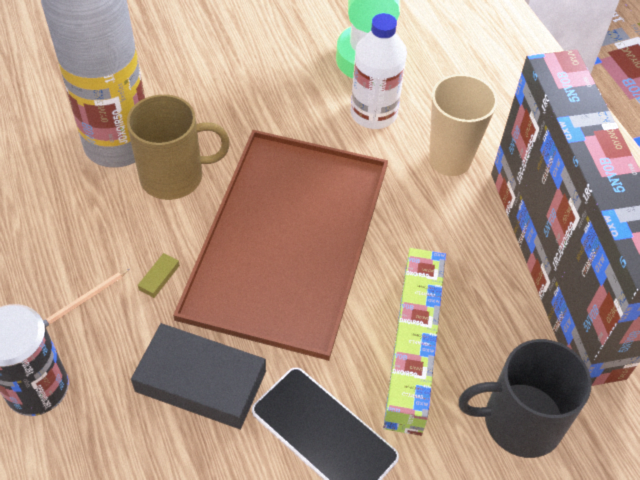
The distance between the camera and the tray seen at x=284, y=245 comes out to one hundred four centimetres.
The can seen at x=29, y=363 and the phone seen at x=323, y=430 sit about thirty centimetres from each other.
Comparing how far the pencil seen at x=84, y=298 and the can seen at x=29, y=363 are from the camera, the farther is the pencil.
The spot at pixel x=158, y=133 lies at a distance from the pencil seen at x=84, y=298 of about twenty-three centimetres.
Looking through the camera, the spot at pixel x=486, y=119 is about one hundred two centimetres away.
